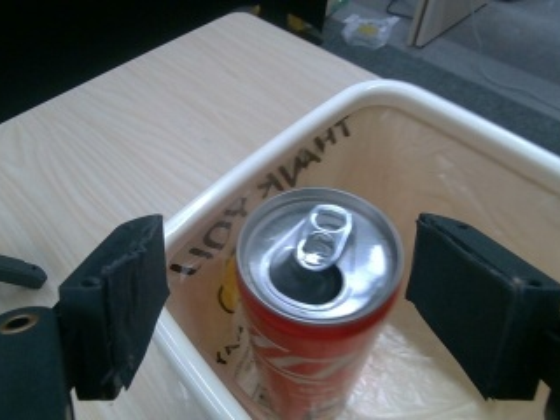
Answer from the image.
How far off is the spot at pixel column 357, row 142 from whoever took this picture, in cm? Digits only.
20.9
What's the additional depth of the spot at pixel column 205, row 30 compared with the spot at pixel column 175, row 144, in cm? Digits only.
12.3
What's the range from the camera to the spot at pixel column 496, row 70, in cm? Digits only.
153.2
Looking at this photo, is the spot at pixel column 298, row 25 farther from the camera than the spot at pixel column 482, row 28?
Nope.
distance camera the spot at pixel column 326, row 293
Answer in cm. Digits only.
12.0
